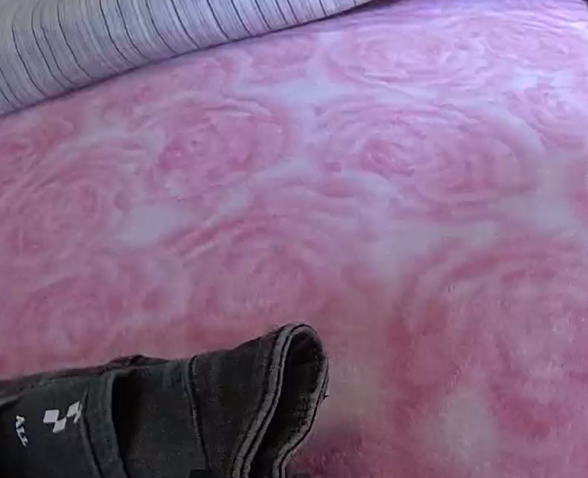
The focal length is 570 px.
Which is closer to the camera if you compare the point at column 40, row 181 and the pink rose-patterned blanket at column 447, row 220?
the pink rose-patterned blanket at column 447, row 220
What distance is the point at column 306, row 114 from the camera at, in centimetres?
40.8 centimetres
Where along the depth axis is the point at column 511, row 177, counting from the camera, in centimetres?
31.0 centimetres
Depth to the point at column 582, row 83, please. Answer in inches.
14.4 inches
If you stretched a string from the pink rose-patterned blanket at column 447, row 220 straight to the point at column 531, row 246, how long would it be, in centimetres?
4.7 centimetres
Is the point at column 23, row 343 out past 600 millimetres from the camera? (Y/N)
N
